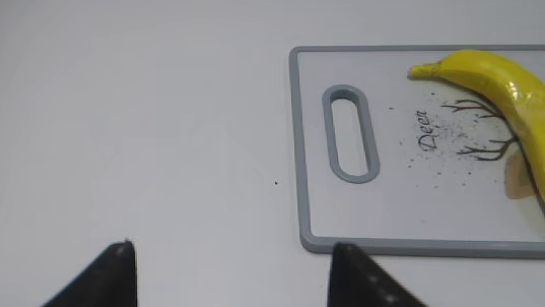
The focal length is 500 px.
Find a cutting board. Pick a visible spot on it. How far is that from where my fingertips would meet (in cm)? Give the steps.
Where the fingertips would meet: at (232, 282), depth ≈ 12.0 cm
Cutting board: at (312, 152), depth ≈ 42.3 cm
Ahead = object depth − fingertip depth = 42.3 − 12.0 = 30.3 cm
Right of the fingertips ≈ 7.3 cm
Down from the fingertips ≈ -2.8 cm
Total distance = √(ahead² + right² + down²) = √(30.3² + 7.3² + (-2.8)²) = 31.3 cm
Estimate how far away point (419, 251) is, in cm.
36.4
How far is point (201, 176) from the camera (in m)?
0.417
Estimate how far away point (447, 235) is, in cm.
36.8
